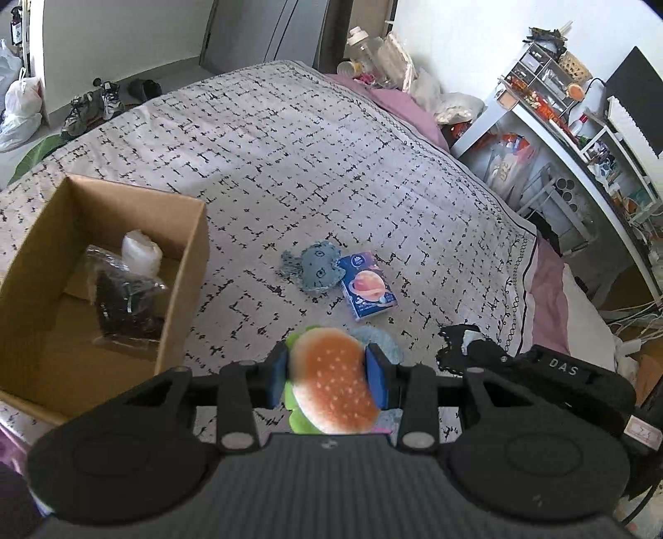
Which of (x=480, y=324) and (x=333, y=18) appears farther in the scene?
(x=333, y=18)

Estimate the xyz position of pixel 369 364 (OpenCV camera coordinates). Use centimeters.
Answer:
(1.7, 3.6, 12.2)

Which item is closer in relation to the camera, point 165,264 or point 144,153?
point 165,264

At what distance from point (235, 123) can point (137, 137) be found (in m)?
0.16

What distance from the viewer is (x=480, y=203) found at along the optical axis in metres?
0.58

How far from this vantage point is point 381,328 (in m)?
0.34

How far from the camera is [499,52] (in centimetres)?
72.4

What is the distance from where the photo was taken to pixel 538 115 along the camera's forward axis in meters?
0.56

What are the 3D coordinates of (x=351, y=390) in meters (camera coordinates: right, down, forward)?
(0.009, 0.046, 0.118)

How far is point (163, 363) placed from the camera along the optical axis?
170mm

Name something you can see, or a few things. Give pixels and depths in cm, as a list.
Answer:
- plush hamburger (338, 381): 11.9 cm
- patterned bedspread (289, 165): 43.5 cm
- cluttered white desk (559, 137): 51.5 cm
- grey-blue plush (316, 270): 32.5 cm
- open cardboard box (182, 290): 20.7 cm

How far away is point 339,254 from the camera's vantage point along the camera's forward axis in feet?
1.12

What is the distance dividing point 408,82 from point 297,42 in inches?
27.32

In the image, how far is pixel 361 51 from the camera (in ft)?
2.43

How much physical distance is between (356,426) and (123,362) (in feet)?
0.74

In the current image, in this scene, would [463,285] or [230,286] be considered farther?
[463,285]

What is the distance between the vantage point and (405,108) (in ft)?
2.30

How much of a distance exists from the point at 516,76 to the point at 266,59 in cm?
109.3
